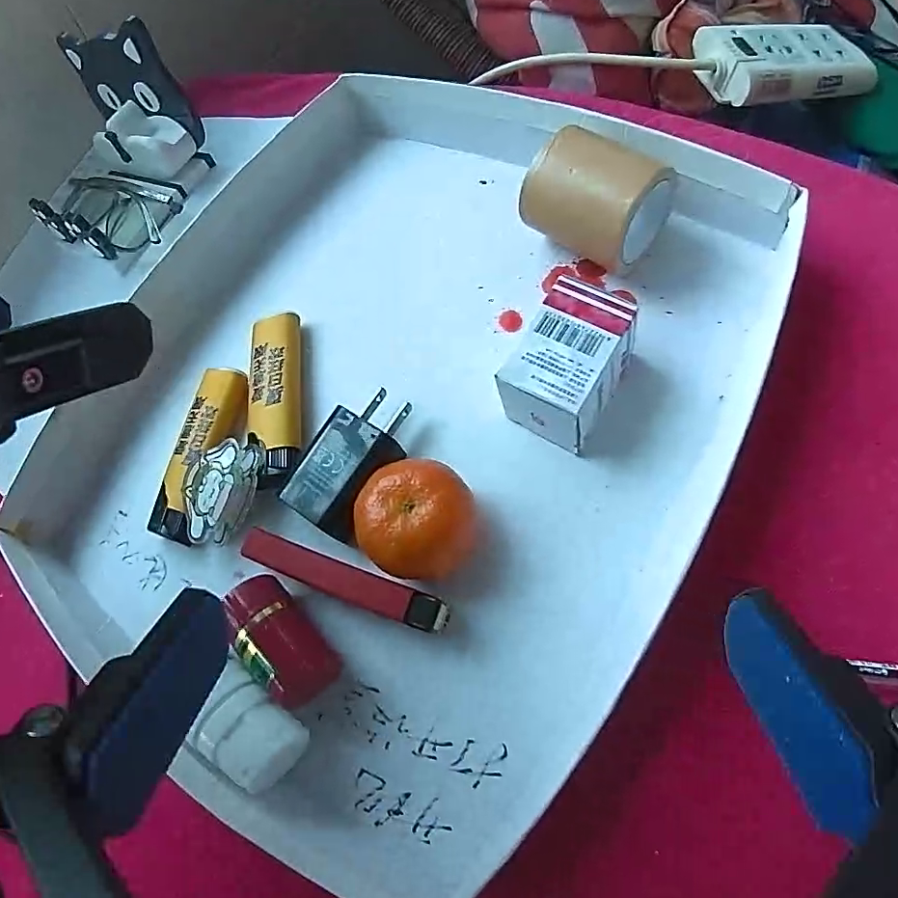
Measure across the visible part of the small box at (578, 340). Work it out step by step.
Real size ≈ 5.6 cm
Endpoints: (530, 429), (606, 290)
Size in the image = √((606 − 530)² + (429 − 290)²) = 158 px
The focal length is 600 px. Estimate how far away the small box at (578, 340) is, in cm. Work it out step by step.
Distance from the camera = focal length × real size ÷ size in the image = 600 × 5.6 ÷ 158 = 21.3 cm
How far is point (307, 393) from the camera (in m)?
0.245
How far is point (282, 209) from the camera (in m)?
0.293
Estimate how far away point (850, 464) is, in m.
0.194
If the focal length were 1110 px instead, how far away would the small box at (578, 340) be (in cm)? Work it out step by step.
Distance from the camera = focal length × real size ÷ size in the image = 1110 × 5.6 ÷ 158 = 39.3 cm
